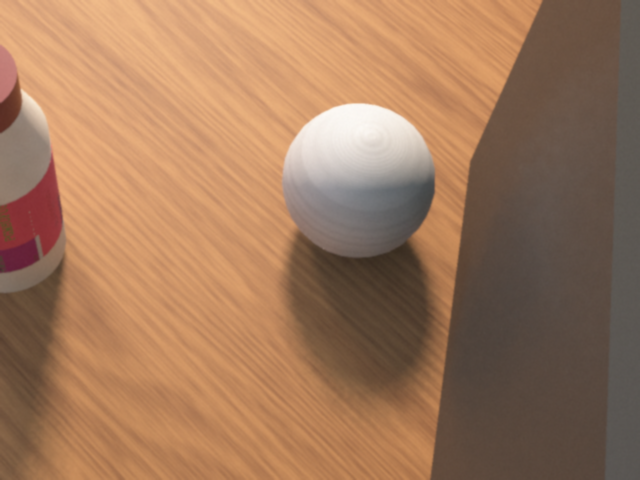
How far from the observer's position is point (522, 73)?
352mm

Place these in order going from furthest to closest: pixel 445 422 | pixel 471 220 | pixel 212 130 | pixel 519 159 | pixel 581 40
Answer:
1. pixel 212 130
2. pixel 471 220
3. pixel 445 422
4. pixel 519 159
5. pixel 581 40

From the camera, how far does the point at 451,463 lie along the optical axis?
12.78 inches

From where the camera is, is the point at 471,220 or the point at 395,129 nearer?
the point at 395,129

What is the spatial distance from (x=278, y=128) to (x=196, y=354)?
106 mm

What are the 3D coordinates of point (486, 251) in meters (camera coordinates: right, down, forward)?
(0.056, 0.004, 0.345)

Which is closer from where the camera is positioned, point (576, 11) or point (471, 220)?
point (576, 11)

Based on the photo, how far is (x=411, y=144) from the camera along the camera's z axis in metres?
0.36

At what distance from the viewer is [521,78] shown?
35.2 centimetres

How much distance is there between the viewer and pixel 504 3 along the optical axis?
475 millimetres

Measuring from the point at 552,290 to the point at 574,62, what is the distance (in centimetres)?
6.9

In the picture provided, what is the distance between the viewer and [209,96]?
0.43m

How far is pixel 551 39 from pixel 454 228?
11.1cm

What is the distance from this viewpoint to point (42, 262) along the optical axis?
1.198 ft

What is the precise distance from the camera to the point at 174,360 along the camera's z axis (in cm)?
36.6

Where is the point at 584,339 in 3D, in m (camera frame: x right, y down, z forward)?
(0.055, 0.021, 0.214)

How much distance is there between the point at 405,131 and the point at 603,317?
17.0 centimetres

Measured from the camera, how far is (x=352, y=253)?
1.220 feet

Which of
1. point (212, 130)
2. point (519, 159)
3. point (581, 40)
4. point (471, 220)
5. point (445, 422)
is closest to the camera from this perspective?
point (581, 40)

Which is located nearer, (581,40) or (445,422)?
(581,40)

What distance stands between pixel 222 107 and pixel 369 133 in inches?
3.58

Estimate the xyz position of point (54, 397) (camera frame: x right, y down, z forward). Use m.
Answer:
(-0.091, 0.054, 0.353)

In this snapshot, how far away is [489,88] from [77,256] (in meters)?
0.19
